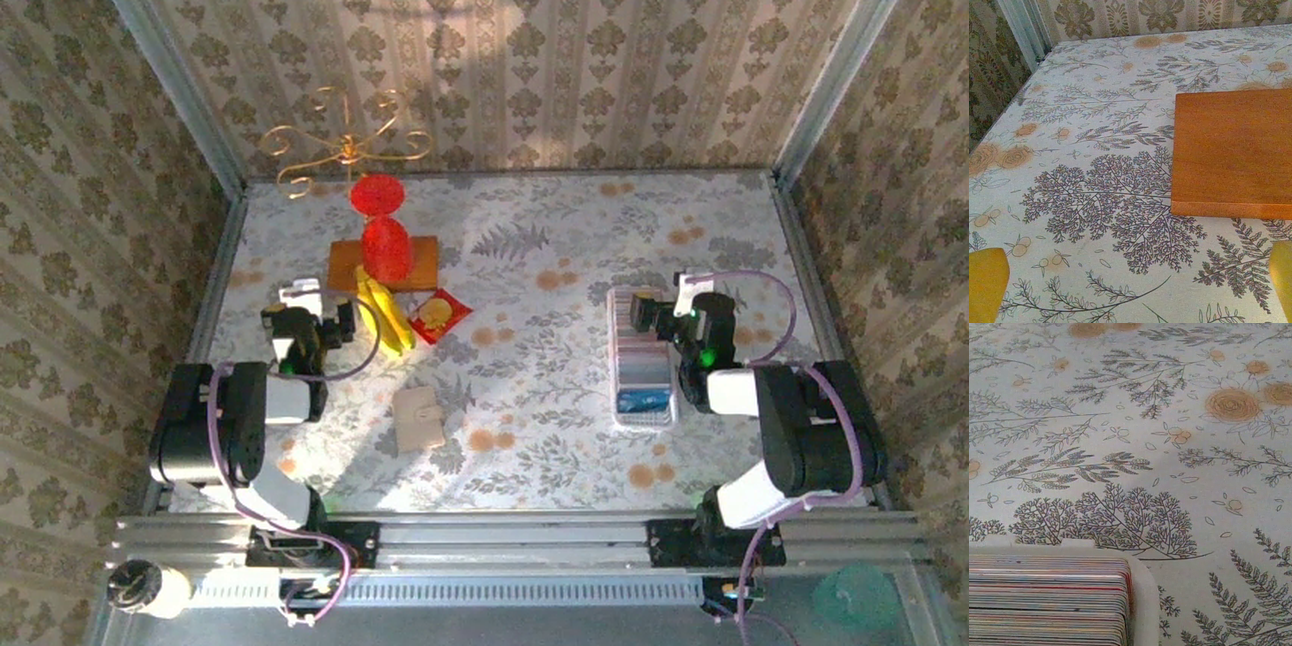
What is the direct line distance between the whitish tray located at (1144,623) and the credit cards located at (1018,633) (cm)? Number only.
4.2
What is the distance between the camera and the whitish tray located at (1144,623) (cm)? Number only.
12.1
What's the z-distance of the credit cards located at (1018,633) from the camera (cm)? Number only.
11.0
